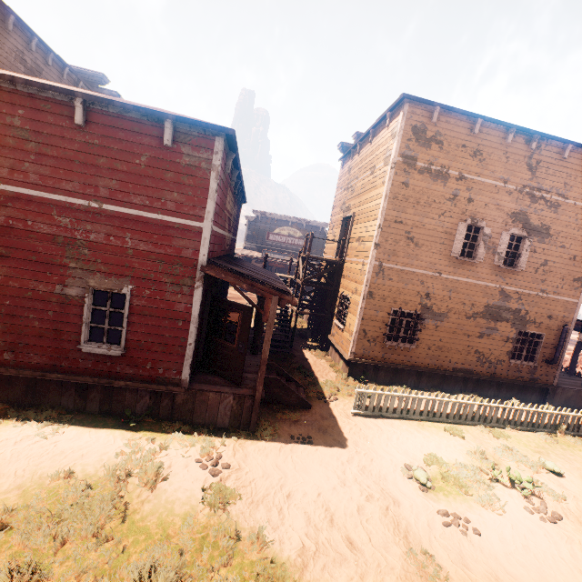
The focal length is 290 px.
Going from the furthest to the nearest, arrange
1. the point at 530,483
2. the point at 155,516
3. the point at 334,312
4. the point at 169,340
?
the point at 334,312 → the point at 530,483 → the point at 169,340 → the point at 155,516

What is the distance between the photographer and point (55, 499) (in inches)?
190

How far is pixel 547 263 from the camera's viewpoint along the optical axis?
41.1 feet

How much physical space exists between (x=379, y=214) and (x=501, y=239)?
5.37 meters

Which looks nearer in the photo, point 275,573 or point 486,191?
point 275,573

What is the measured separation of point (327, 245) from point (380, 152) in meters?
7.12

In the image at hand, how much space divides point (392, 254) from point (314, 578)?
32.7ft

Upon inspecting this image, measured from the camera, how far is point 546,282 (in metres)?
12.6

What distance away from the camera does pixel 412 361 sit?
12398 millimetres

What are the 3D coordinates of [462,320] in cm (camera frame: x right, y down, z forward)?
(732, 126, 1243)

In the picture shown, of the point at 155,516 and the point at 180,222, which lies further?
the point at 180,222

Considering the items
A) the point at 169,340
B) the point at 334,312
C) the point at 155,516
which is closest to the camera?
the point at 155,516

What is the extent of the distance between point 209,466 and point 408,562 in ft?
13.2

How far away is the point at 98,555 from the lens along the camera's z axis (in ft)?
13.6

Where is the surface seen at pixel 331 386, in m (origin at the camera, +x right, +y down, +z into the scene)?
(1.54, 3.66, 11.11)

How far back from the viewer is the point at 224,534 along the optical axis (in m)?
4.71

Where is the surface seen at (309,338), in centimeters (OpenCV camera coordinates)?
(111, 284, 1733)

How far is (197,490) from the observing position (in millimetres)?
5523

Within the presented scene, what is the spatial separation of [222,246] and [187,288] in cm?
346

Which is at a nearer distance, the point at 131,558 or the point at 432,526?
the point at 131,558

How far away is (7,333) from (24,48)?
454 inches

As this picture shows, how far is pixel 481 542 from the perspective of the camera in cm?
554

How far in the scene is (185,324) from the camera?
7.05 metres
